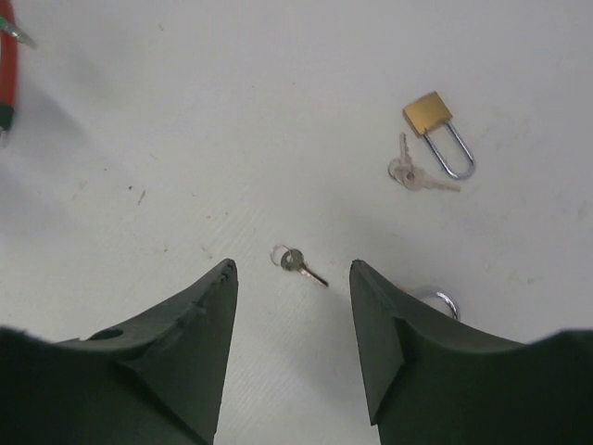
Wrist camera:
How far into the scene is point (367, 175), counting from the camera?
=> 29.6 cm
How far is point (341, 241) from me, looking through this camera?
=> 28.9 cm
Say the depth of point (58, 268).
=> 33.3 cm
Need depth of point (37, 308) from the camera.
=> 32.8 cm
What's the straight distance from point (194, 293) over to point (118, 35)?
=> 38.6 cm
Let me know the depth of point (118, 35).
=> 37.8 cm
